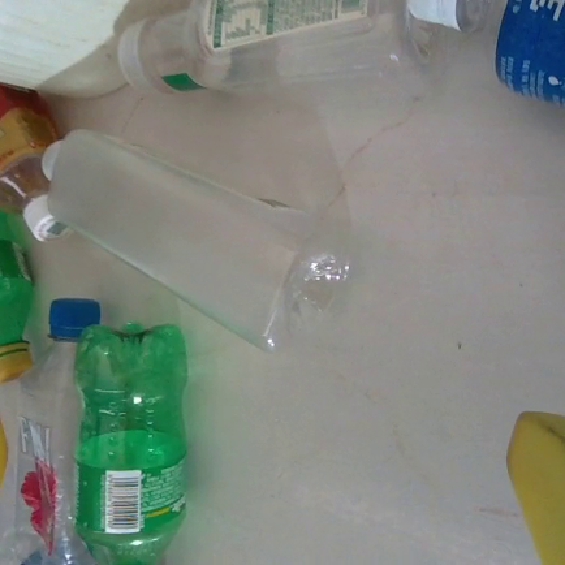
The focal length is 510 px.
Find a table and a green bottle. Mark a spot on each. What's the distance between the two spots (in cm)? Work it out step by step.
Table: at (461, 267), depth ≈ 21.3 cm
Green bottle: at (129, 449), depth ≈ 25.6 cm
Gap in the image plane ≈ 17.5 cm
Depth gap = 25.6 − 21.3 = 4.3 cm
Straight-line distance = √(gap in the image plane² + depth gap²) = √(17.5² + 4.3²) = 18.0 cm
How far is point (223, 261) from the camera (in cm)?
21.8
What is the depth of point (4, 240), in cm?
37.8
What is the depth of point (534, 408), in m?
0.196
